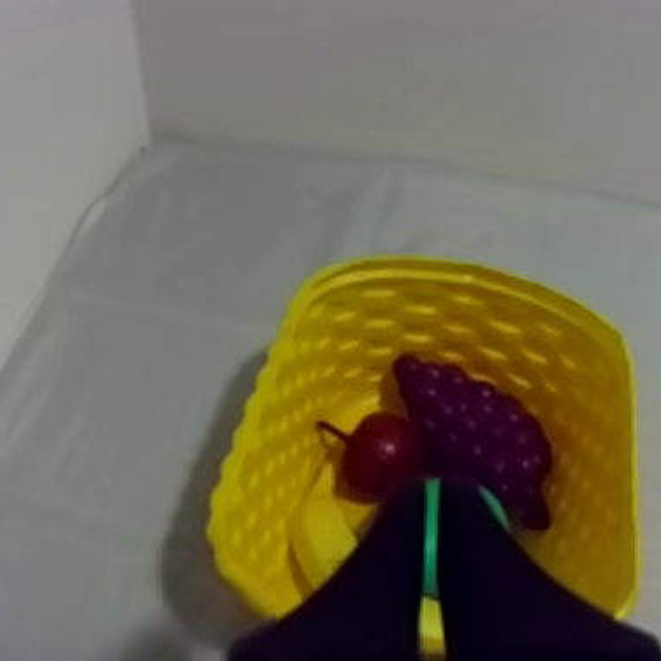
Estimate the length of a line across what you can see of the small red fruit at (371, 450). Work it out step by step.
Physical size: about 4.6 cm
Edge pixels: (342, 465), (413, 431)
Apparent size = sqrt((413 - 342)^2 + (465 - 431)^2) = 79 px
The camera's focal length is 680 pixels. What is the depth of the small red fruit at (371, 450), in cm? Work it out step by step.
Distance = focal length * physical size / apparent size = 680 * 4.6 / 79 = 39.6 cm
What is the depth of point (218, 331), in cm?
49.9
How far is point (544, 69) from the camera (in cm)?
56.0
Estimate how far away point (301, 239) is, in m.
0.569
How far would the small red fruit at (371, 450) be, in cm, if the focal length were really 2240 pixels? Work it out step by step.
Distance = focal length * physical size / apparent size = 2240 * 4.6 / 79 = 130.4 cm
